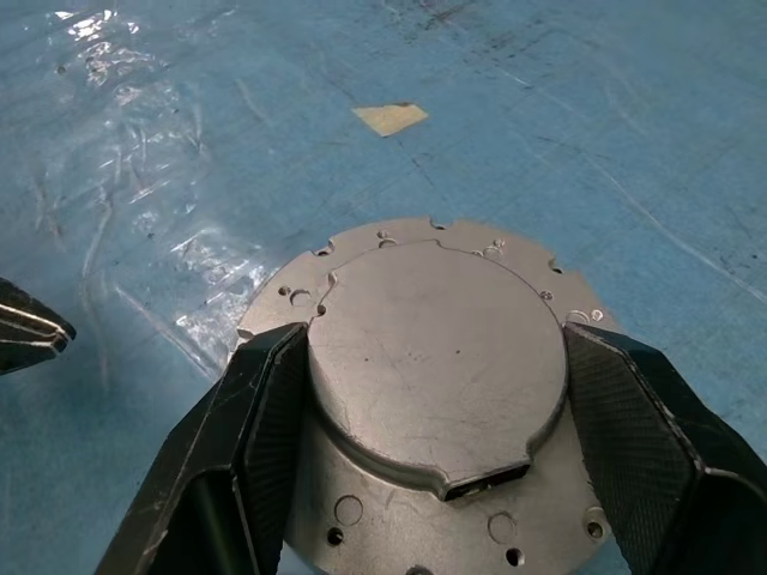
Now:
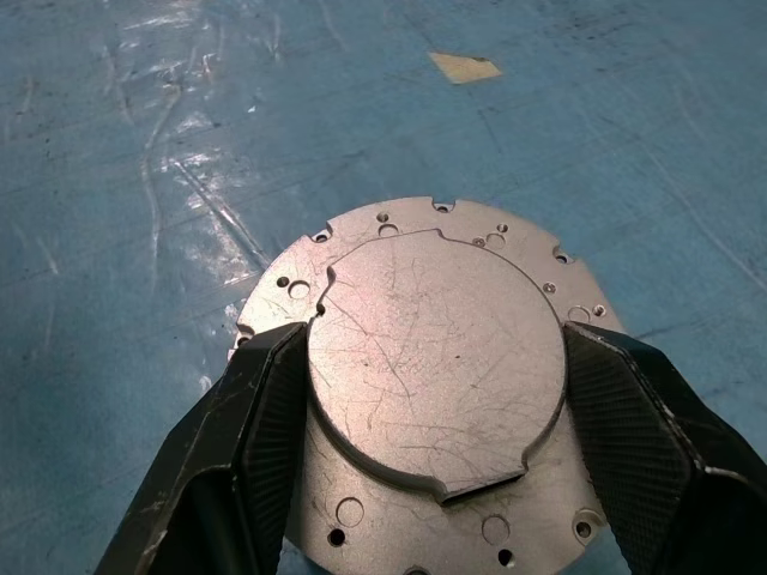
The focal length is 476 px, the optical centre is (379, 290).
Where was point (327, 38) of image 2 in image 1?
[249, 118]
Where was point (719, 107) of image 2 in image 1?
[654, 99]
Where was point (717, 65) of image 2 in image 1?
[642, 56]
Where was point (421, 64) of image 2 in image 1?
[346, 122]
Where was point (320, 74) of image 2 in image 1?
[247, 157]
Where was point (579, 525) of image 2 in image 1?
on the gripper
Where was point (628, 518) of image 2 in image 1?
on the gripper
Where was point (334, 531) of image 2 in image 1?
moved
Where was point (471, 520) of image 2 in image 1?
moved
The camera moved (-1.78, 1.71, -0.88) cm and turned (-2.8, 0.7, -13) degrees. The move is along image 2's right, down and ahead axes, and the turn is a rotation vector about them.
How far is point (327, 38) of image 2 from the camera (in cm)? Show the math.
Same point in image 1: (249, 118)
Lens distortion: small
Without the rotation = (249, 118) rotated by (2.8, -0.7, 13) degrees = (286, 65)
Shift in x = 286 - 327 = -41 px
Pixels from centre = 286 - 379 = -93 px
Depth = (focal length * move right - pixels from centre * move ahead) / shift = (476 * (-1.78) - (-93) * (-0.88)) / (-41) = (-847.28 - 81.84) / (-41) = -929.12 / (-41) = 22.7 cm
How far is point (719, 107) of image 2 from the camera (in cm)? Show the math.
Same point in image 1: (654, 99)
Lens distortion: small
Without the rotation = (654, 99) rotated by (2.8, -0.7, 13) degrees = (690, 141)
Shift in y = 141 - 107 = 34 px
Pixels from centre = 141 - 290 = -149 px
Depth = (focal length * move down - pixels from centre * move ahead) / shift = (476 * 1.71 - (-149) * (-0.88)) / 34 = (813.96 - 131.12) / 34 = 682.84 / 34 = 20.1 cm
